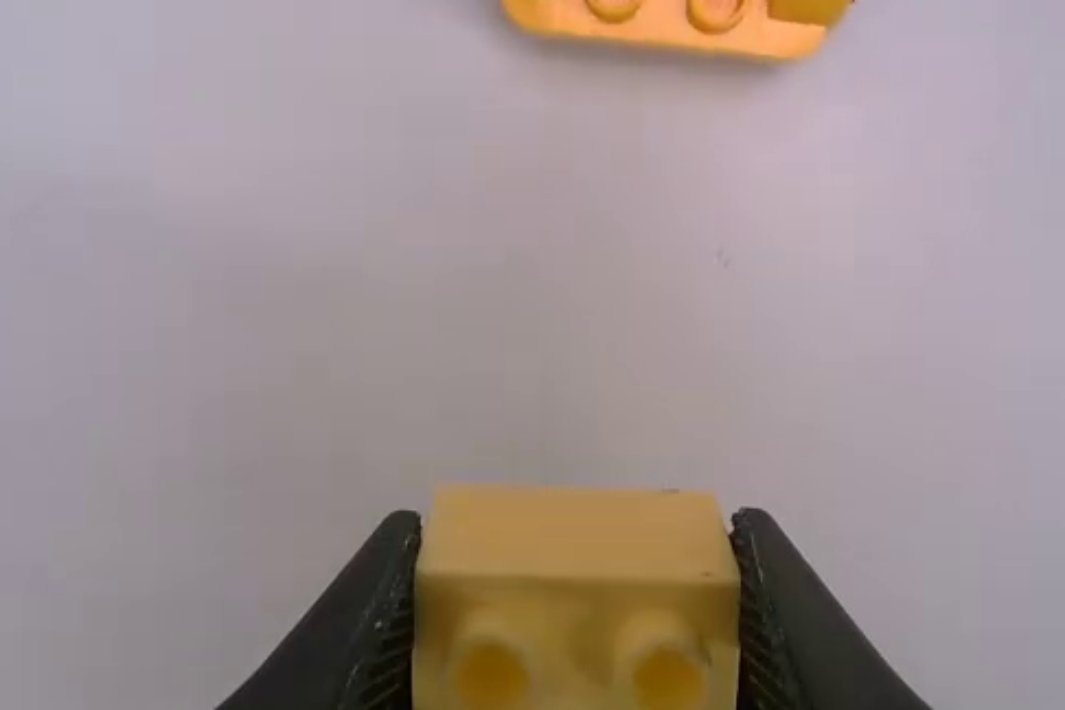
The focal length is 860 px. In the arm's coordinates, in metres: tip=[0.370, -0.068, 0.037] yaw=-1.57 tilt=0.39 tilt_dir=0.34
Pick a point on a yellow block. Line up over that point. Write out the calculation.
Yellow block: pixel (577, 623)
Going straight down, the gripper lands at: (562, 564)
Error right in the image ≈ 0.003 m
Error up in the image ≈ -0.001 m
Image right, in the arm's axes = (cos(yaw), sin(yaw)) = (cos(-1.57), sin(-1.57)) = (0.001, -1.000)
Image up, in the arm's axes = (-sin(yaw), cos(yaw)) = (1.000, 0.001)
Move = error right × image right + error up × image up = 0.003 × (0.001, -1.000) + (-0.001) × (1.000, 0.001) = (-0.001, -0.003) m
Goal = tip + move = (0.370, -0.068) + (-0.001, -0.003) = (0.369, -0.071) m
Distance to move = √((-0.001)² + (-0.003)²) = 0.003 m
Lined up already (within 0.02 m)? 0.003 < 0.02, so yes
